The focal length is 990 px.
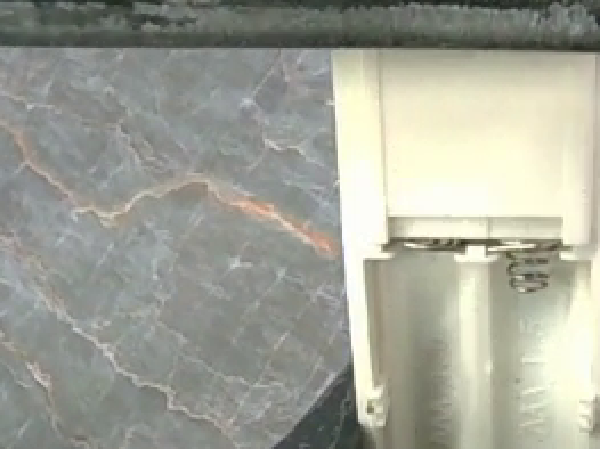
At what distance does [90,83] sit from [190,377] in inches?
6.37

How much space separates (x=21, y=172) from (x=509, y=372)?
39.7cm

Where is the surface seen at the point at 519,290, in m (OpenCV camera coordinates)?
(0.025, 0.007, 0.108)

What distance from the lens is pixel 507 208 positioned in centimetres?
10.4

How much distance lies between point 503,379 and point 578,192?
0.024 meters

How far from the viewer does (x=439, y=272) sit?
4.31 inches

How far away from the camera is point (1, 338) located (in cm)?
44.1

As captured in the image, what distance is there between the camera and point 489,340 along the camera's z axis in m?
0.111

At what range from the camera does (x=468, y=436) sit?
0.115 metres

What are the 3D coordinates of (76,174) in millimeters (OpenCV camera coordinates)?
(-95, -21, 468)

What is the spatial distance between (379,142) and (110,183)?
365 millimetres

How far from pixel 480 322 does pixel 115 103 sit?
1.272 ft

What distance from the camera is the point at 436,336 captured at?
0.112 m

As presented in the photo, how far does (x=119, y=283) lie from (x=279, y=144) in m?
0.088

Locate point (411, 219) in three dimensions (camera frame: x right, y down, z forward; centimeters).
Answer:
(1.2, 0.0, 10.7)

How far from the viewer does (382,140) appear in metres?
0.105

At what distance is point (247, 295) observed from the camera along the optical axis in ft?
1.346

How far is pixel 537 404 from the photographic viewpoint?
0.112m
